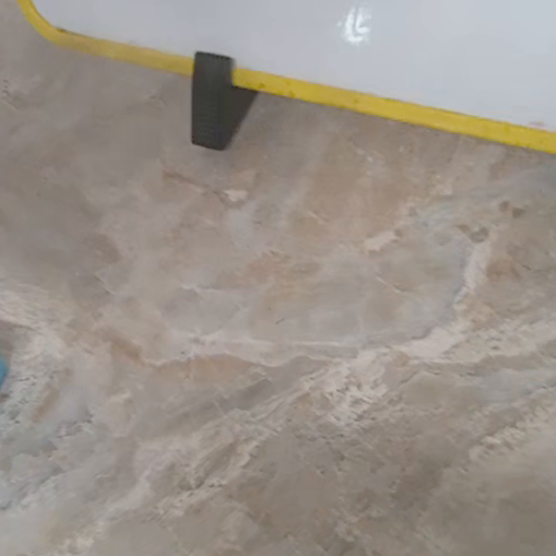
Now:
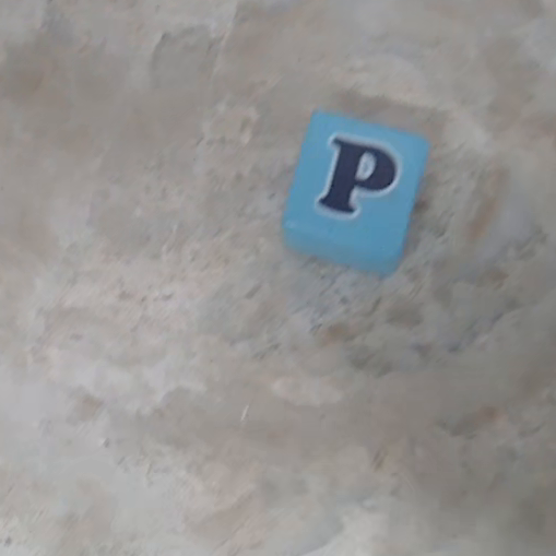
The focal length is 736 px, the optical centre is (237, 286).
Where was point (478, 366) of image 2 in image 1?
[21, 522]
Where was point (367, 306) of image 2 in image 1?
out of view
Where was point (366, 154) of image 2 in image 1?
out of view
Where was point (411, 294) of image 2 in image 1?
out of view
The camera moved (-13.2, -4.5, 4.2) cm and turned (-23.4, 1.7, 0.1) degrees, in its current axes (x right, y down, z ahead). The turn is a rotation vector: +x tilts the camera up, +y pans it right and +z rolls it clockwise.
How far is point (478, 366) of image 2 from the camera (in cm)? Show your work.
Match in image 1: (21, 522)
Lens distortion: small, but non-square pixels can throw off triangulation
Depth by eye ≈ 18.5 cm
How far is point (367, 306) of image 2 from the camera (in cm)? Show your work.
Match in image 1: out of view, so can't triangulate
Depth by eye ≈ 19.1 cm
